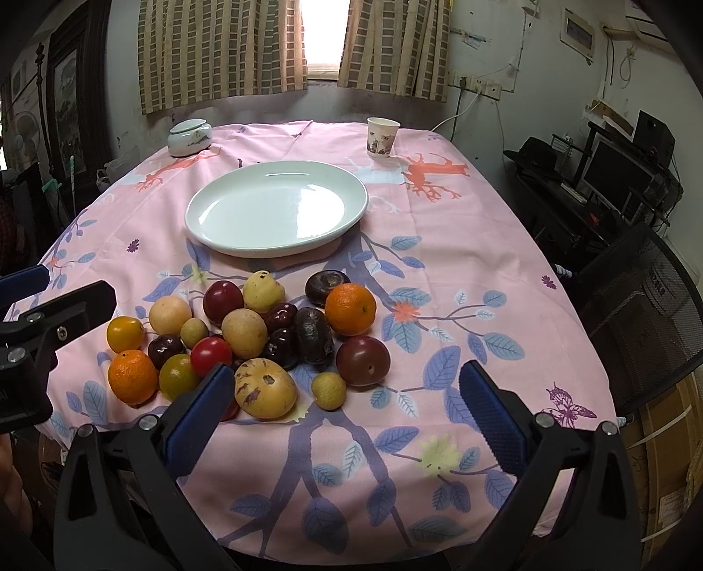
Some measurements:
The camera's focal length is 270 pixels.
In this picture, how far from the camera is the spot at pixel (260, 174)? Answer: 42.3 centimeters
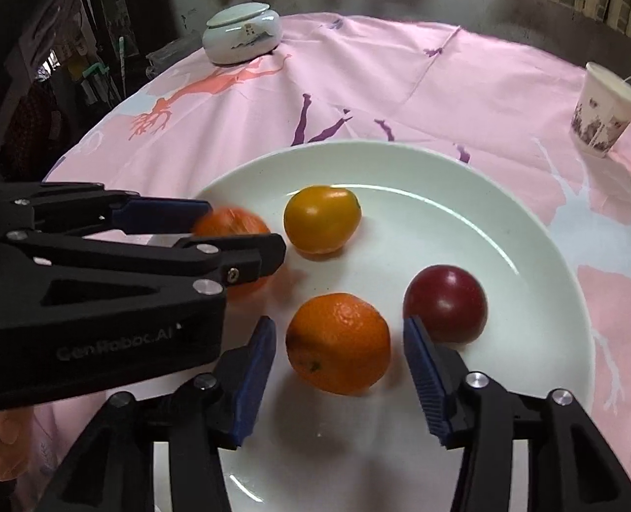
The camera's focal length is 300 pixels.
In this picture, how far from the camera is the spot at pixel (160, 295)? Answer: 5.9 centimeters
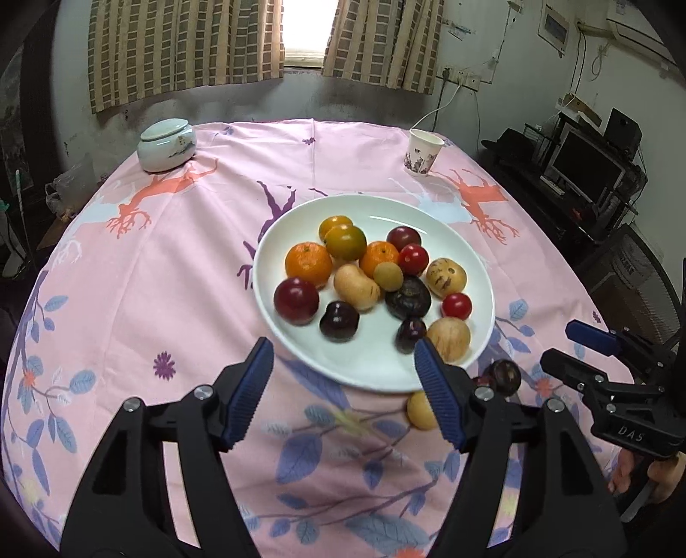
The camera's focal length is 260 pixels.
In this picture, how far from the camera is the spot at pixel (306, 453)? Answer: 16.5 centimeters
